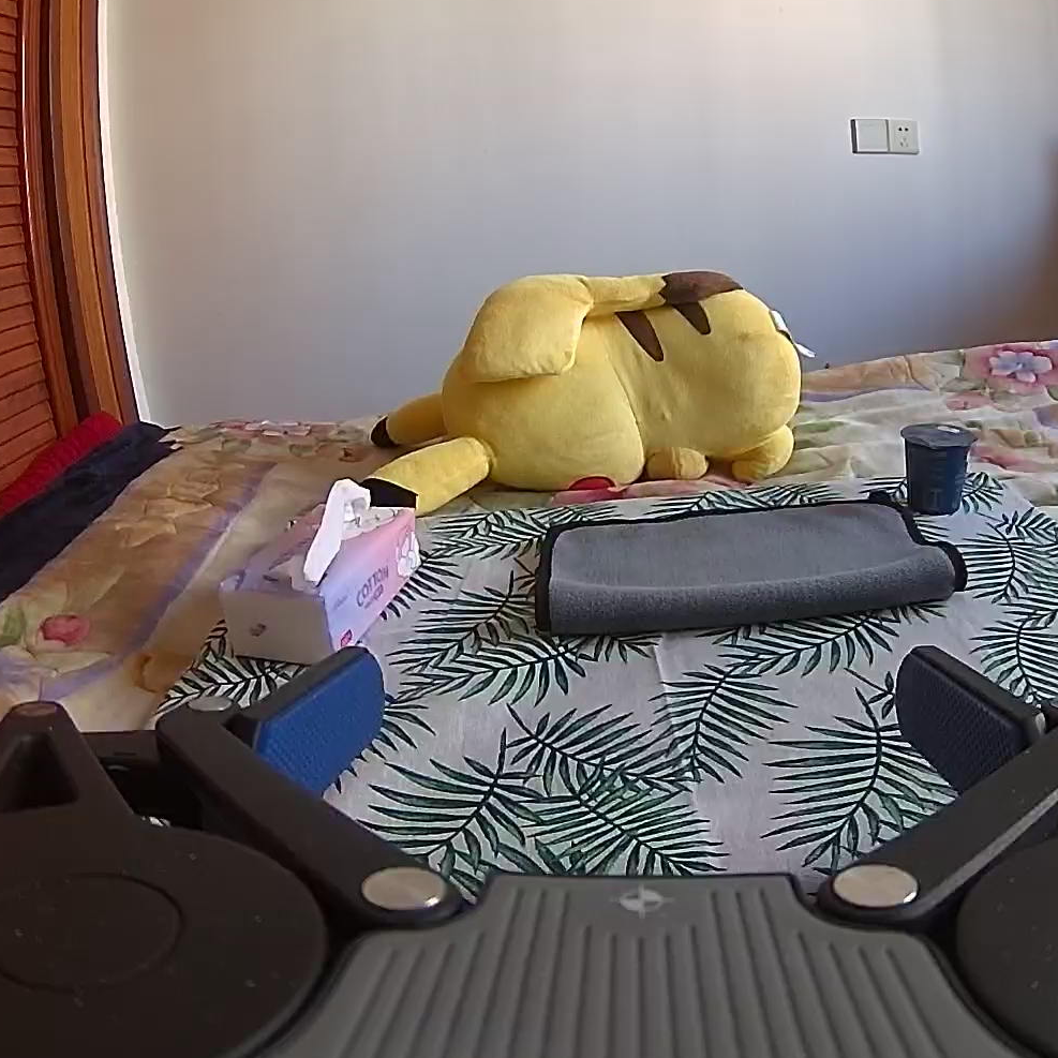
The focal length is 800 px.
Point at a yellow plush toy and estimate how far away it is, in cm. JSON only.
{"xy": [623, 382], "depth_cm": 82.6}
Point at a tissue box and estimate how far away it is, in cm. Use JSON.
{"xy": [277, 619], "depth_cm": 47.4}
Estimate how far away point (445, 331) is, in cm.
182.3
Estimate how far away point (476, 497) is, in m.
0.794
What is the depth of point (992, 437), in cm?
89.5
